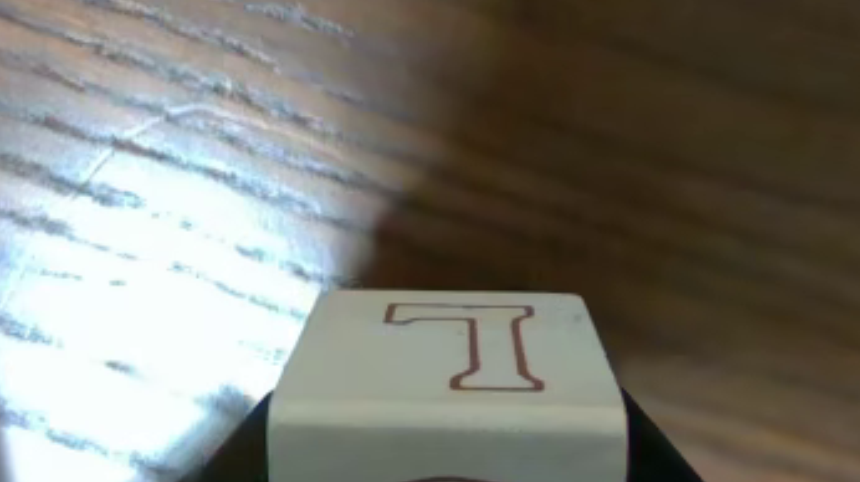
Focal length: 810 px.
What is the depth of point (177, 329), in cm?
11.0
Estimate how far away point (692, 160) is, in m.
0.101
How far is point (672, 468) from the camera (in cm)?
7.2
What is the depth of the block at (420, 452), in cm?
7.3
